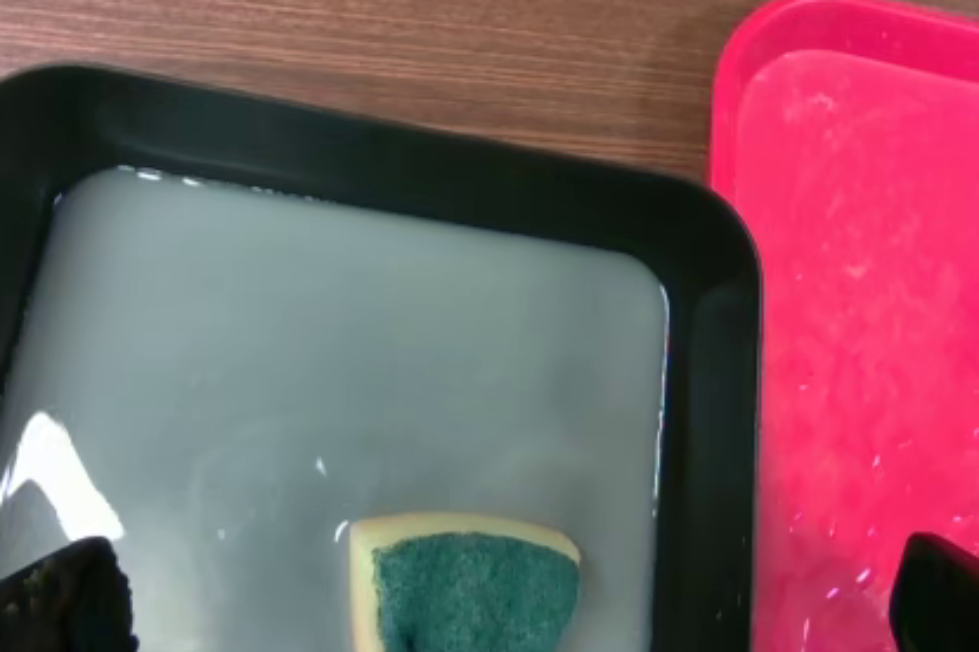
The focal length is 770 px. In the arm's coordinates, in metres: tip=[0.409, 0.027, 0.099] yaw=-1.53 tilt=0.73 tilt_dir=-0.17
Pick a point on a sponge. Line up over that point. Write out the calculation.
Sponge: at (459, 613)
Where the gripper would land: (443, 547)
Gap right in the image ≈ 0.004 m
Gap up in the image ≈ -0.013 m
Image right, in the arm's axes = (cos(yaw), sin(yaw)) = (cos(-1.53), sin(-1.53)) = (0.041, -0.999)
Image up, in the arm's axes = (-sin(yaw), cos(yaw)) = (0.999, 0.041)
Move = gap right × image right + gap up × image up = 0.004 × (0.041, -0.999) + (-0.013) × (0.999, 0.041) = (-0.013, -0.005) m
Target = tip + move = (0.409, 0.027) + (-0.013, -0.005) = (0.396, 0.022) m
Length of the move = √((-0.013)² + (-0.005)²) = 0.014 m
Lined up to begin with (within 0.02 m)? 0.014 < 0.02, so yes
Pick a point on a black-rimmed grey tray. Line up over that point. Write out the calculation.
Black-rimmed grey tray: at (346, 128)
Where the gripper would land: (443, 547)
Gap right in the image ≈ -0.027 m
Gap up in the image ≈ 0.094 m
Image right, in the arm's axes = (cos(yaw), sin(yaw)) = (cos(-1.53), sin(-1.53)) = (0.041, -0.999)
Image up, in the arm's axes = (-sin(yaw), cos(yaw)) = (0.999, 0.041)
Move = gap right × image right + gap up × image up = -0.027 × (0.041, -0.999) + 0.094 × (0.999, 0.041) = (0.093, 0.031) m
Target = tip + move = (0.409, 0.027) + (0.093, 0.031) = (0.502, 0.058) m
Length of the move = √(0.093² + 0.031²) = 0.098 m
Lined up to begin with (within 0.02 m)? 0.098 ≥ 0.02, so no
